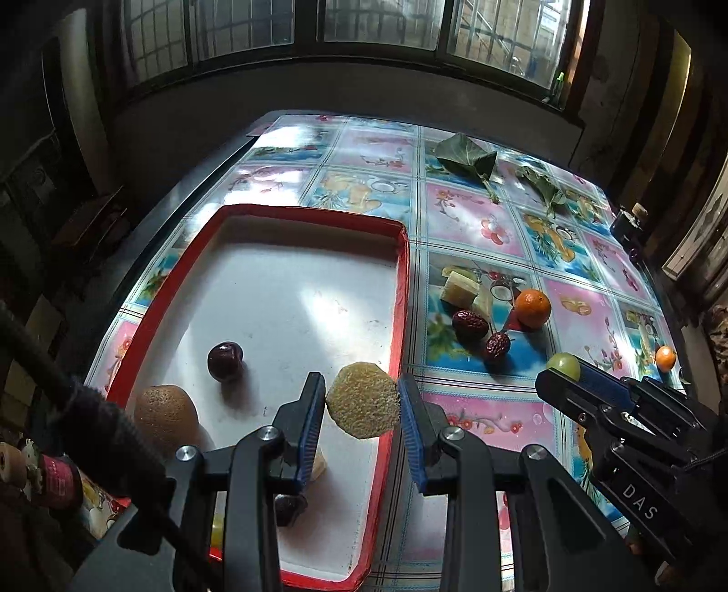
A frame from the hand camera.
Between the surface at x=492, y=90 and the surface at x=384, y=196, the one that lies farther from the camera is the surface at x=492, y=90.
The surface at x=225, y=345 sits 7.1 inches from the camera.
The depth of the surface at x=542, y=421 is 7.2 inches.
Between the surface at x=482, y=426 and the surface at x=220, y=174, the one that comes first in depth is the surface at x=482, y=426.
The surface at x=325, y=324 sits 8.7 inches from the camera.
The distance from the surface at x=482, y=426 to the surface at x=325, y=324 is 5.8 inches.
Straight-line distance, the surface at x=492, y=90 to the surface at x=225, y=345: 53.5 inches.
